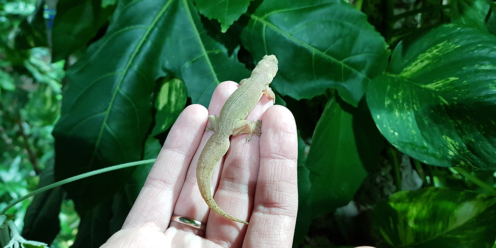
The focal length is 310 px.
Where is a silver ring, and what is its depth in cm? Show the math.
Pixel: (188, 221)
Endpoints: (172, 217), (205, 226)
Span in the image = √((205 − 172)² + (226 − 217)²) = 34 px
Physical span ≈ 1.9 cm
Distance = focal length × physical span / span in the image = 310 × 1.9 / 34 = 17.3 cm
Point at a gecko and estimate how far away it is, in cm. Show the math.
Pixel: (233, 126)
Endpoints: (202, 196), (269, 55)
Span in the image = √((269 − 202)² + (196 − 55)²) = 156 px
Physical span ≈ 9.6 cm
Distance = focal length × physical span / span in the image = 310 × 9.6 / 156 = 19.1 cm
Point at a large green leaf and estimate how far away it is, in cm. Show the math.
Pixel: (334, 161)
Endpoints: (331, 210), (335, 97)
Span in the image = √((335 − 331)² + (210 − 97)²) = 113 px
Physical span ≈ 7.4 cm
Distance = focal length × physical span / span in the image = 310 × 7.4 / 113 = 20.3 cm
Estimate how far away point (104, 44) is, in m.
0.209
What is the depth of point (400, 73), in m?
0.190
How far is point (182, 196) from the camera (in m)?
0.177
